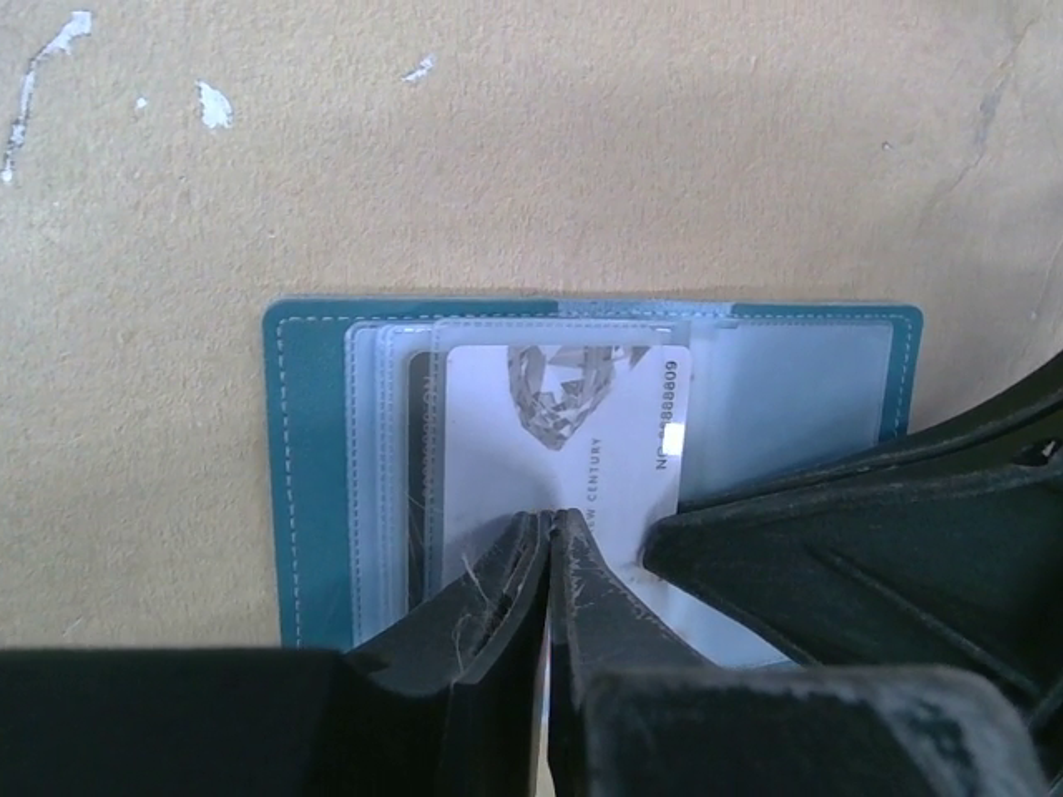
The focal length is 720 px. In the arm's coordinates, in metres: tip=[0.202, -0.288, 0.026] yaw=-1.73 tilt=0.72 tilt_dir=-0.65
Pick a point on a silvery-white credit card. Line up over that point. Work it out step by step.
Silvery-white credit card: at (602, 424)
Where the gripper would land: (523, 500)
Gap right in the image ≈ 0.016 m
Gap up in the image ≈ 0.019 m
Image right, in the arm's axes = (cos(yaw), sin(yaw)) = (cos(-1.73), sin(-1.73)) = (-0.159, -0.987)
Image up, in the arm's axes = (-sin(yaw), cos(yaw)) = (0.987, -0.159)
Move = gap right × image right + gap up × image up = 0.016 × (-0.159, -0.987) + 0.019 × (0.987, -0.159) = (0.016, -0.019) m
Target = tip + move = (0.202, -0.288) + (0.016, -0.019) = (0.218, -0.307) m
Length of the move = √(0.016² + (-0.019)²) = 0.025 m
Lined up before the move (within 0.02 m)? 0.025 ≥ 0.02, so no
